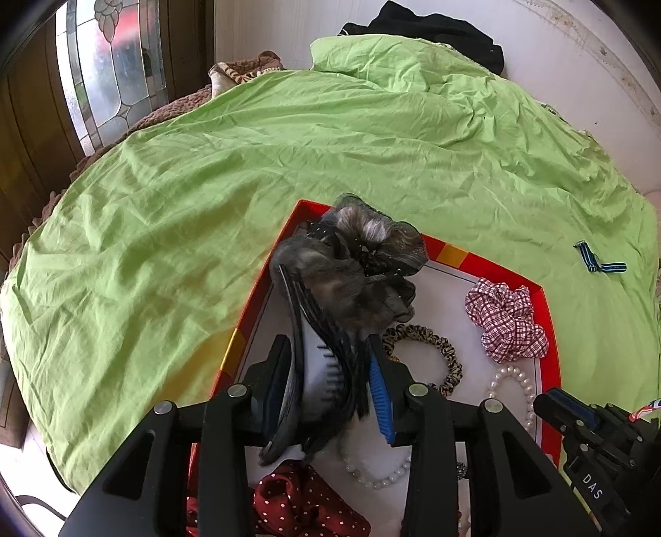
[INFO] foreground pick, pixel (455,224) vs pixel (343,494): pixel (343,494)
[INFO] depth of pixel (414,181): 28.7cm
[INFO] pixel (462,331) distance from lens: 18.4cm
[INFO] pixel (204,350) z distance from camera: 14.3cm
